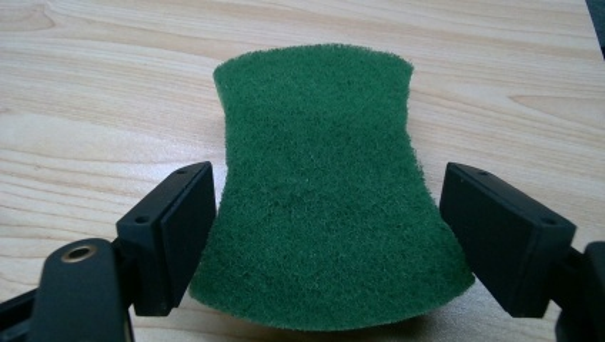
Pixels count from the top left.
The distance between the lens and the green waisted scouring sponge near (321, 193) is 84 mm.
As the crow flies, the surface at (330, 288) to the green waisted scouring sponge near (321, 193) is 24 mm.
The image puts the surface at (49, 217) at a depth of 120 mm.
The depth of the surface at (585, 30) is 169 mm.
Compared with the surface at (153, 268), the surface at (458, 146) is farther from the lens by 69 mm.
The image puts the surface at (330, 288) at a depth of 73 mm.
